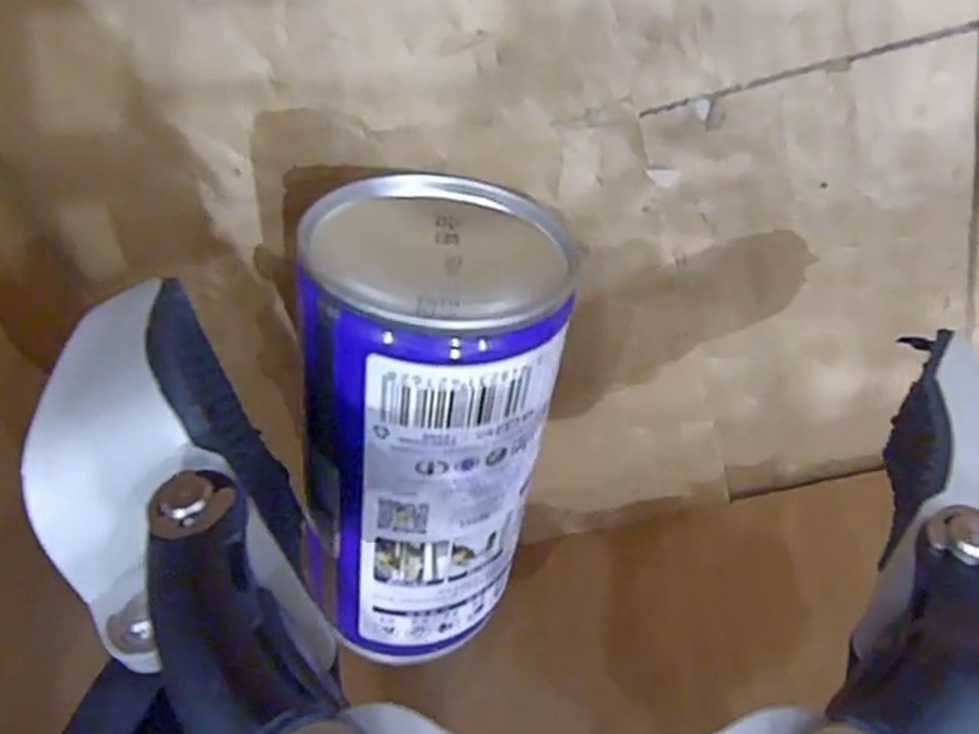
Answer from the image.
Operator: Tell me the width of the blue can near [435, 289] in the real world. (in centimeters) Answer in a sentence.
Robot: From the image, the width of the blue can near [435, 289] is estimated at 4.0 centimeters.
